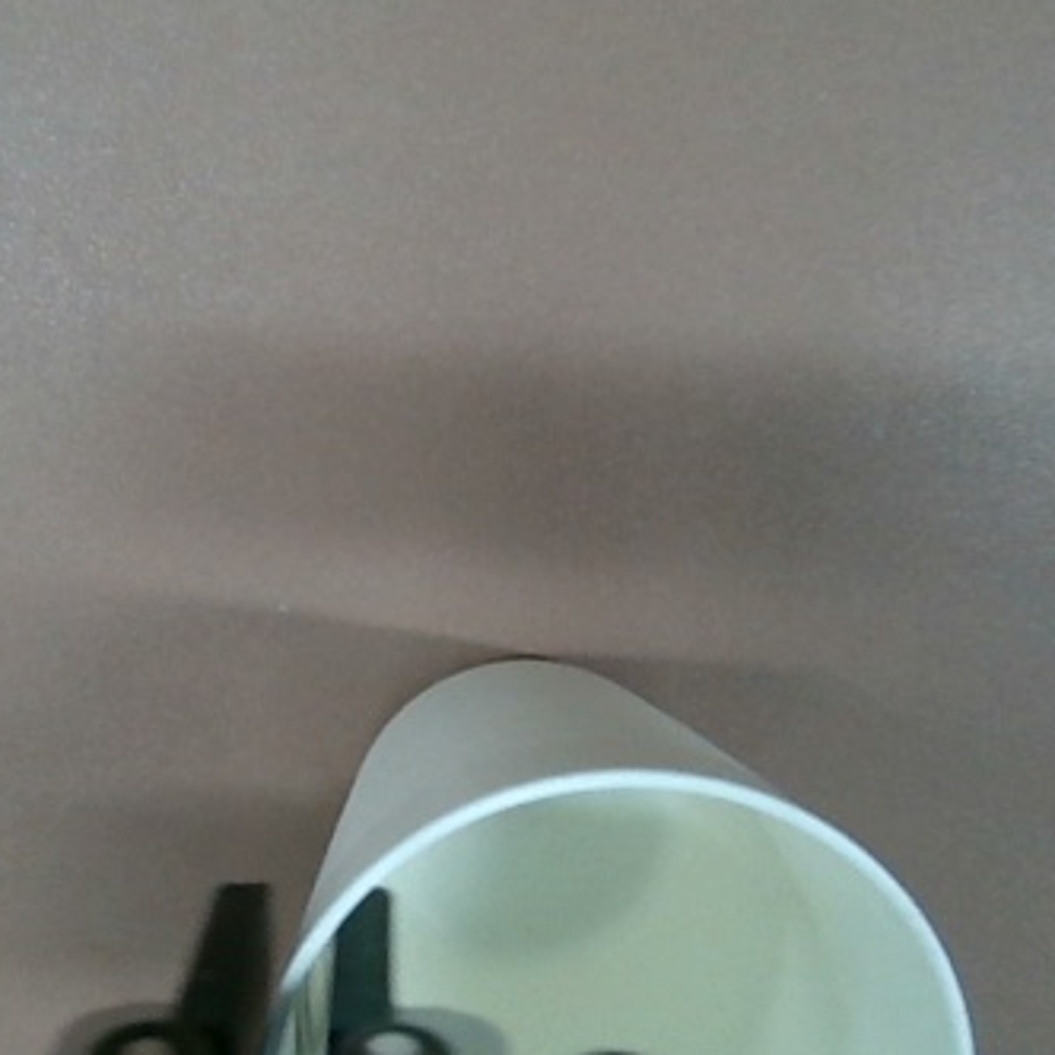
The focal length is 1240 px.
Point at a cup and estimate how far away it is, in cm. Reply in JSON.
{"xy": [621, 967], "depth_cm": 20.4}
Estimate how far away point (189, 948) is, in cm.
21.6
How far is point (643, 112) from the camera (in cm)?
19.3
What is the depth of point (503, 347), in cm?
19.9
